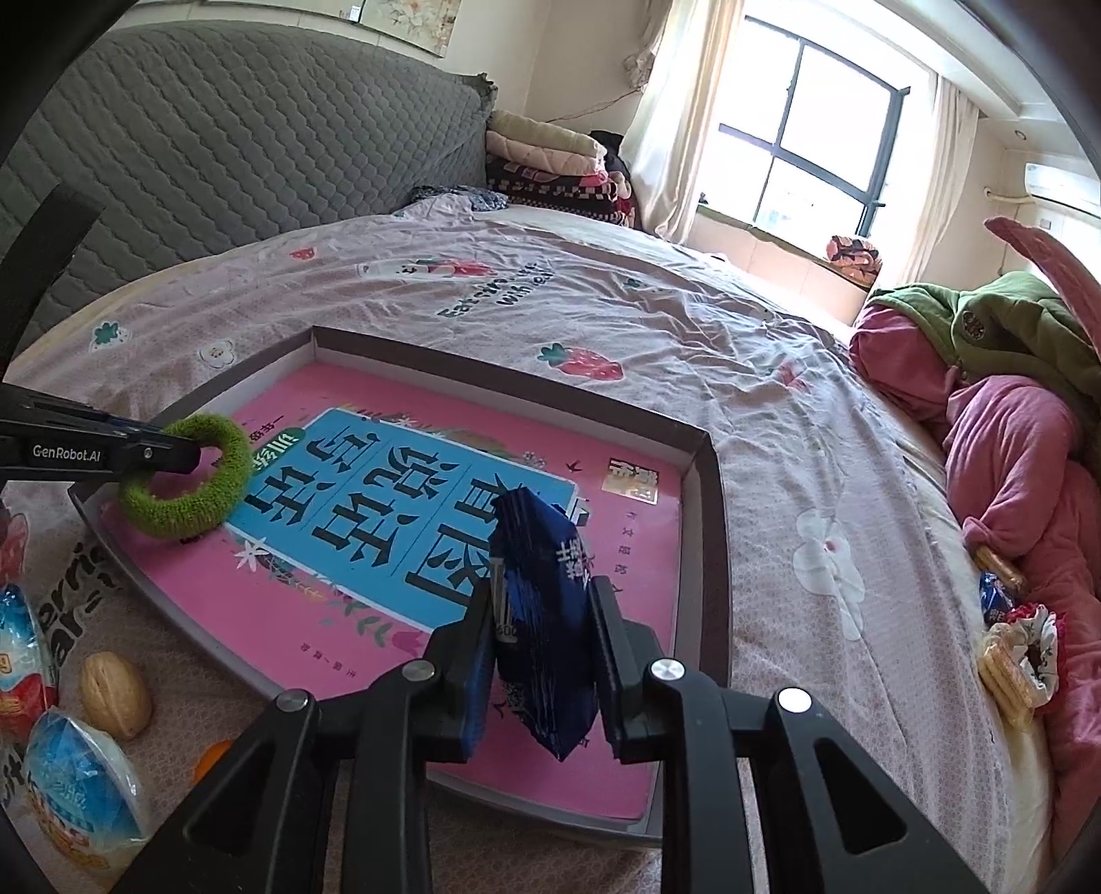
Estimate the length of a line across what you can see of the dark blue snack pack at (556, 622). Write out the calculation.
True size: about 2.2 cm
Edges: (495, 626), (591, 620)
Apparent size = sqrt((591 - 495)^2 + (626 - 620)^2) = 96 px
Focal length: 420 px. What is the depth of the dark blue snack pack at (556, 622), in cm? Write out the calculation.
Depth = focal length * true size / apparent size = 420 * 2.2 / 96 = 9.6 cm
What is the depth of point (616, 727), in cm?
6.5
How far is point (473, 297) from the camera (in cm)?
43.8
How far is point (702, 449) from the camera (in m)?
0.248
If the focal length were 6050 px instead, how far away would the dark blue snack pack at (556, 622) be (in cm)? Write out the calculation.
Depth = focal length * true size / apparent size = 6050 * 2.2 / 96 = 138.6 cm
